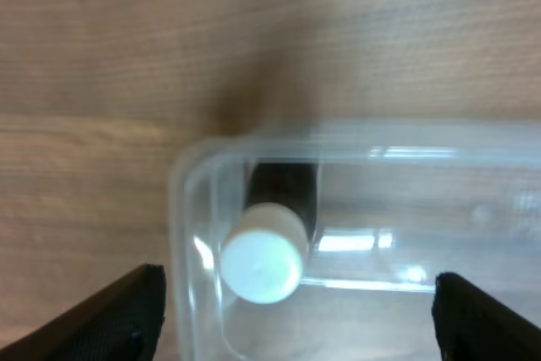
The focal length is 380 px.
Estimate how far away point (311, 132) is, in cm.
23.2
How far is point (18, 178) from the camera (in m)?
0.251
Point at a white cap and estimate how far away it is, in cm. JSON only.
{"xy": [266, 244], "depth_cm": 12.4}
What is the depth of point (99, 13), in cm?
22.1
